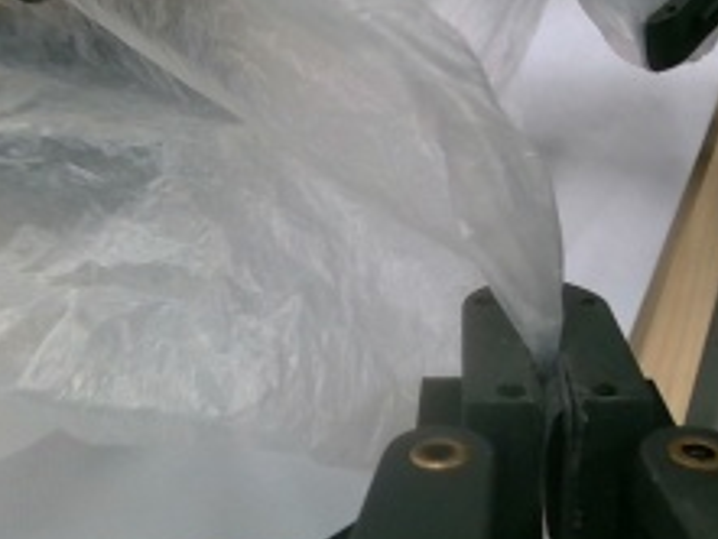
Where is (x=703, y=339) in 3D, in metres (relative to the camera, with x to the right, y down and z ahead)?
(0.138, 0.028, 0.267)

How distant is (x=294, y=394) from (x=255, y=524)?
0.058m

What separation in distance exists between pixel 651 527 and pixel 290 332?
0.375ft

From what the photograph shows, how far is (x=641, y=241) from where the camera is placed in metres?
0.293

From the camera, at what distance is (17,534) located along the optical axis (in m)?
0.208

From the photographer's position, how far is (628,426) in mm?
74

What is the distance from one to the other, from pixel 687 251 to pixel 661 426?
10.30 inches

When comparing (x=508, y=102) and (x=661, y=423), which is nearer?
(x=661, y=423)

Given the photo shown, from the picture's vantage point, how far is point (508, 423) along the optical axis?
0.077 m

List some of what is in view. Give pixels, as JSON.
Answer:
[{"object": "bag film", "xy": [177, 232]}]

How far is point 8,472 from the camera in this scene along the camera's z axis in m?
0.225

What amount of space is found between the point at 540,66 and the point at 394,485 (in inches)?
16.32

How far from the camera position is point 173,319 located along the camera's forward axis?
0.180 metres

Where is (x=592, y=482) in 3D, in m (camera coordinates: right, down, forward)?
(0.026, 0.023, 0.074)

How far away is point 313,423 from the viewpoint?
170 millimetres

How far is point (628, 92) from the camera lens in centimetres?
40.6

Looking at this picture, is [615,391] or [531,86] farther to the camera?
[531,86]

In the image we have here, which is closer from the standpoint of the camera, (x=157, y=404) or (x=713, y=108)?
(x=157, y=404)
